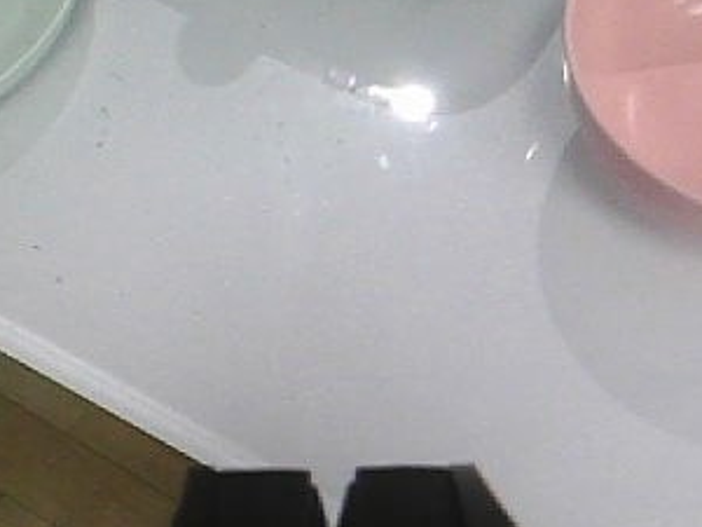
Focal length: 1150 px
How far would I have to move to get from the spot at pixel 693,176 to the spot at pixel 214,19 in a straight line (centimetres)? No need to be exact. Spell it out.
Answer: nineteen centimetres
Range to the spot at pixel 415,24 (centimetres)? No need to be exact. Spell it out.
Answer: forty-four centimetres
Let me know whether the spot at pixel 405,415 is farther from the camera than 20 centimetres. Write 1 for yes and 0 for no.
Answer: 1
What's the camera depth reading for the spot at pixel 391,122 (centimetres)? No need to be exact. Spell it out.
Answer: forty-two centimetres
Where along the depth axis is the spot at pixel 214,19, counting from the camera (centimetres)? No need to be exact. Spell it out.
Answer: forty-four centimetres
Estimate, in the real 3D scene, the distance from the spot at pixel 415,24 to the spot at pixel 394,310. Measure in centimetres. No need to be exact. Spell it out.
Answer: twelve centimetres
